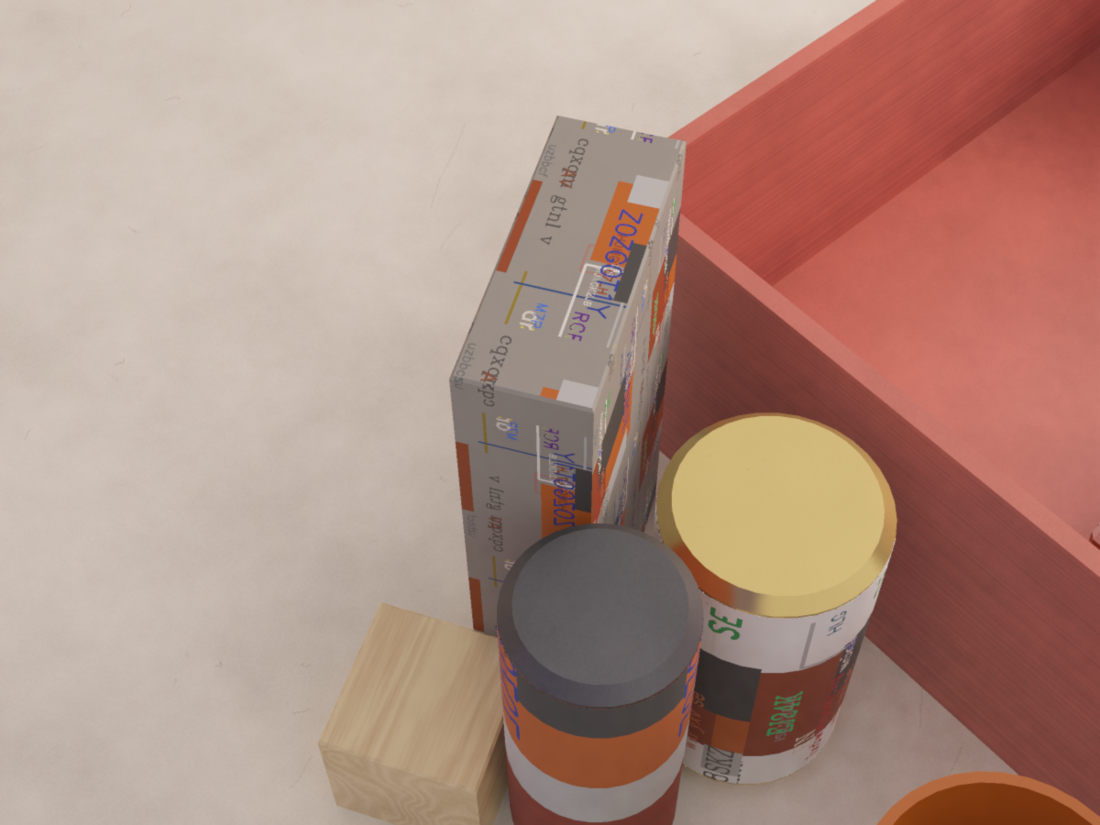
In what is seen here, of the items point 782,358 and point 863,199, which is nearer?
point 782,358

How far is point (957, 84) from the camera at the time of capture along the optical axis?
0.639 meters

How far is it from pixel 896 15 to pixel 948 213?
11.9 cm

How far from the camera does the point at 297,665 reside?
21.62 inches

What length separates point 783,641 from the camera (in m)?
0.437

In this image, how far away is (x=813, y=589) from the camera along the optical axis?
1.398ft

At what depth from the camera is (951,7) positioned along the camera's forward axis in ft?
1.940

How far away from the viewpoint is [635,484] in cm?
51.5

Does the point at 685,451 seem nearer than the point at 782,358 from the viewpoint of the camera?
Yes

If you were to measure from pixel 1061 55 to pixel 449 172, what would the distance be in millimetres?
268

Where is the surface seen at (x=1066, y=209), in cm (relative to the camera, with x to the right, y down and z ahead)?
(21.2, -8.3, 66.3)

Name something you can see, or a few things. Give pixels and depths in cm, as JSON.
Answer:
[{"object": "cube", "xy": [419, 724], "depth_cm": 48.2}]

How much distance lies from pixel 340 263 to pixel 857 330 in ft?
0.680

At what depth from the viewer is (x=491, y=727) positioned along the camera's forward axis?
0.482 m

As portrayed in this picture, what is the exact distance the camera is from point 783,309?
0.484m

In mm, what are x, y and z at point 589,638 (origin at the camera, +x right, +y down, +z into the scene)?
(10, 57, 405)

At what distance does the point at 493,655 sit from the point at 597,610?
94 millimetres

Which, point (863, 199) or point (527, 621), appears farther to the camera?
point (863, 199)
